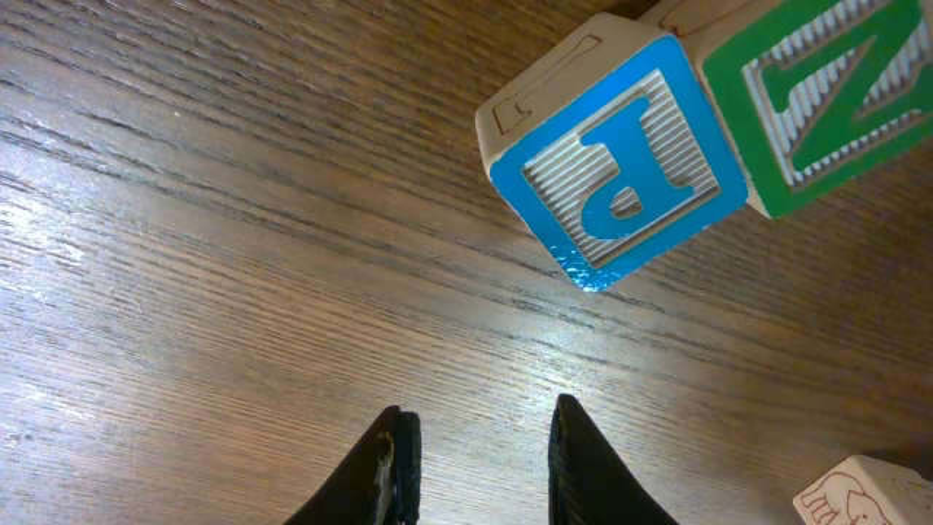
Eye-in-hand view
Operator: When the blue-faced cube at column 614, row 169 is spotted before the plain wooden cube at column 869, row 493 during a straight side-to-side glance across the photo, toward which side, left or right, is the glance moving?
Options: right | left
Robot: right
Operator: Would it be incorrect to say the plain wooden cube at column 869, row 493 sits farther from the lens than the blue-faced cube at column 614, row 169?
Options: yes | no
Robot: no
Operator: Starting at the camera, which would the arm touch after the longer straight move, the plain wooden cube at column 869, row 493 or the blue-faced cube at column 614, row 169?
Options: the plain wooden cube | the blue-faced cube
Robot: the plain wooden cube
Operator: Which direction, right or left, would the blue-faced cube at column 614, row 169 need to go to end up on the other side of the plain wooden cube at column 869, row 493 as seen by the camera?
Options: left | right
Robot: right
